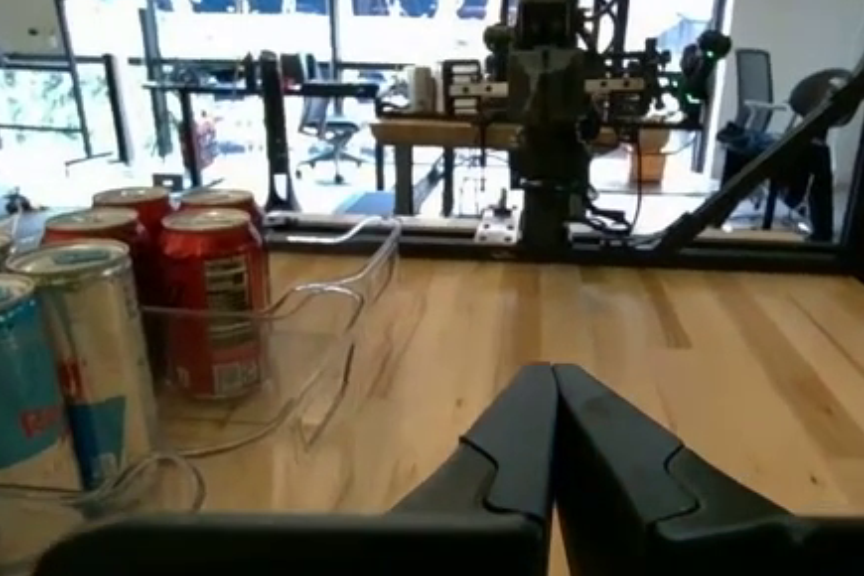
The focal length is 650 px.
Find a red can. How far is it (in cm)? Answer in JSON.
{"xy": [211, 241], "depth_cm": 40.7}
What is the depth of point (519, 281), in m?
0.602
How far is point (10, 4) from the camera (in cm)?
327.0
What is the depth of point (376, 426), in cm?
38.6
